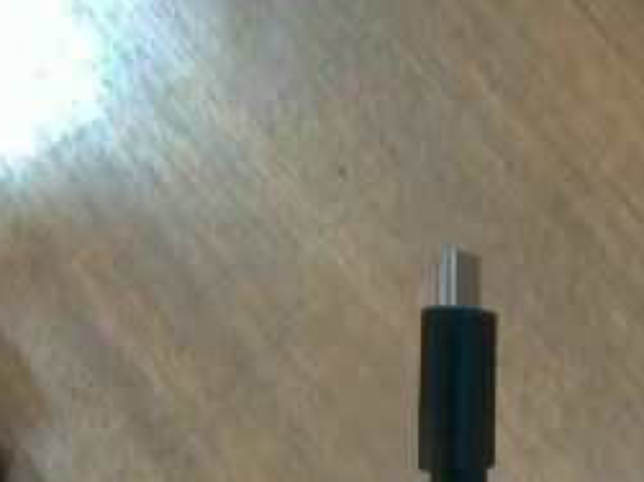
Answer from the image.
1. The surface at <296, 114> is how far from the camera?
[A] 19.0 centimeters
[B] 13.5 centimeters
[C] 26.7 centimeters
[C]
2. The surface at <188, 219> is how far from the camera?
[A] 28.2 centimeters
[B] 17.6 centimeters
[A]
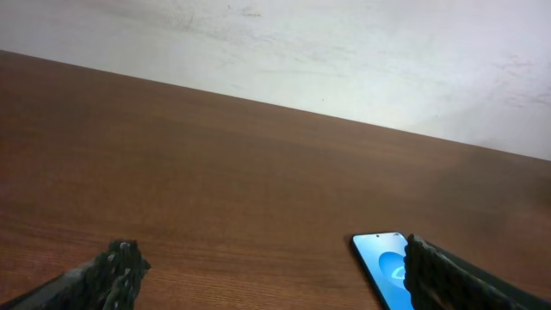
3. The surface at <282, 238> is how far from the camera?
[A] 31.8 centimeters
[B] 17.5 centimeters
[A]
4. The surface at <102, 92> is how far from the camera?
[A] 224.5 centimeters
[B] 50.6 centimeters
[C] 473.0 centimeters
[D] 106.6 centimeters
[B]
